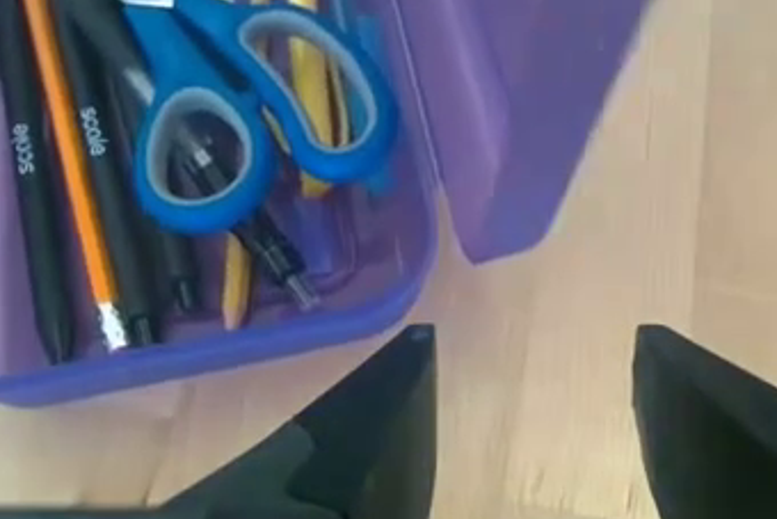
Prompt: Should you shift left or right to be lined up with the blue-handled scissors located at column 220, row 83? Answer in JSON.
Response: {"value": "left"}

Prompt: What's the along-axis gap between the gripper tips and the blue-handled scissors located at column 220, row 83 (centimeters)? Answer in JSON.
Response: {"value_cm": 10.5}

